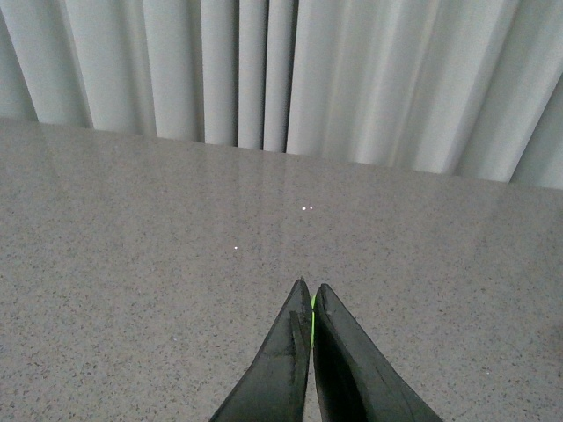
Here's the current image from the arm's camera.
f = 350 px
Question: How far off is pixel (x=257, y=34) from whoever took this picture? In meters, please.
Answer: About 0.585 m

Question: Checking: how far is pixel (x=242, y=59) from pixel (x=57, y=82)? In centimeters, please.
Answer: About 40.2 cm

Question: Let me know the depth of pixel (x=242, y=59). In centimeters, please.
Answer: About 61.2 cm

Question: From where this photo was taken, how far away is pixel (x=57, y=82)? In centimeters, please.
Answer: About 71.1 cm

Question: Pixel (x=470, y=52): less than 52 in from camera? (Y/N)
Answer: Y

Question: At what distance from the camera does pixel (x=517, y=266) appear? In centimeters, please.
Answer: About 43.8 cm

